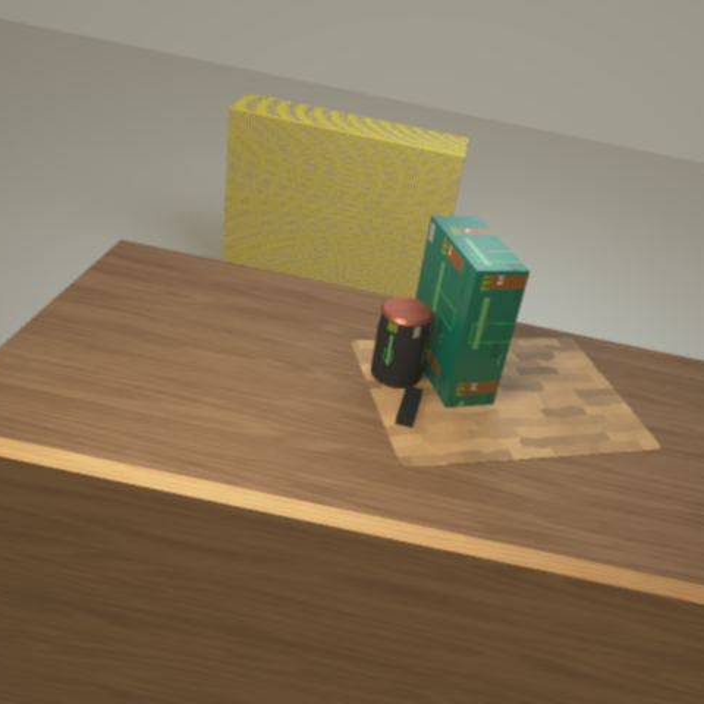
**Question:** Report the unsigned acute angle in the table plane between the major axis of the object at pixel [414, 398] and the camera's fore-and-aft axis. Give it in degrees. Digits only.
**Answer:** 9

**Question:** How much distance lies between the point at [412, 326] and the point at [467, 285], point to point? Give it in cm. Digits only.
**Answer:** 9.7

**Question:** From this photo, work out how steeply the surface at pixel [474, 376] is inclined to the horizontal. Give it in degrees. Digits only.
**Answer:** 90

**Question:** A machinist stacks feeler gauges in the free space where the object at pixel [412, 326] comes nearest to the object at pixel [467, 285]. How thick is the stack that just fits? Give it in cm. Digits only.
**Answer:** 0.8

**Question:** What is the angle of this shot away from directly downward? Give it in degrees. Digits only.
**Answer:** 58

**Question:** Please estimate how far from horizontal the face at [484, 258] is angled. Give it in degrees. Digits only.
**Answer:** 0

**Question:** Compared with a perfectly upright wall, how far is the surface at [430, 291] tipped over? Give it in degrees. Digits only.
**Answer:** 0

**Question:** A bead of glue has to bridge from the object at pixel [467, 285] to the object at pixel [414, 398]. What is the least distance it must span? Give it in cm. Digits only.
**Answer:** 2.3

